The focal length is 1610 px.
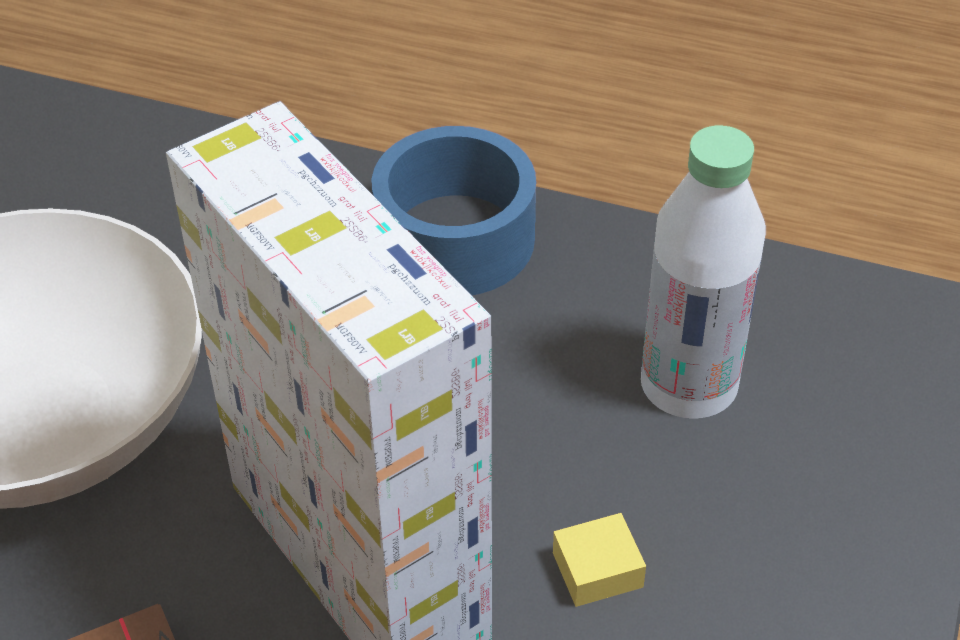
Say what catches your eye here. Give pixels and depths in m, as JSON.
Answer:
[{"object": "box", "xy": [342, 381], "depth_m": 0.607}, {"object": "bottle", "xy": [703, 279], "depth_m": 0.790}]

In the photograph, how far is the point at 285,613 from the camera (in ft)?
2.591

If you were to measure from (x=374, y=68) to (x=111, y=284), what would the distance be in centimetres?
121.5

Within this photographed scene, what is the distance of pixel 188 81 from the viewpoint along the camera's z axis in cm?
206.0

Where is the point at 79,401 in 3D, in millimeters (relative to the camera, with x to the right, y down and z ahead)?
(-218, 44, 876)

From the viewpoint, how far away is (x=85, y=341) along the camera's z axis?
0.902 meters

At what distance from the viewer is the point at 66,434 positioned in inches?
33.89

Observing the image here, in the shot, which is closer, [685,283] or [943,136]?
[685,283]

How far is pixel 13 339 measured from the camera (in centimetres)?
90.2

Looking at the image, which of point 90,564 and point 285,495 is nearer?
point 285,495

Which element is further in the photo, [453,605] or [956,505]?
[956,505]

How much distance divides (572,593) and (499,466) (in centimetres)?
8.9

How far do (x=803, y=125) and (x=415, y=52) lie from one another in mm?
507

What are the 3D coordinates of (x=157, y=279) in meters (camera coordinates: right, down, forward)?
(-0.177, -0.022, 0.882)

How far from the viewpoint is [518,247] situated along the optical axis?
3.042 feet

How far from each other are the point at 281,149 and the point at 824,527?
0.349 meters

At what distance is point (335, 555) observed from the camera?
73.0 cm

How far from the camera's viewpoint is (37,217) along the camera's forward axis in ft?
2.924
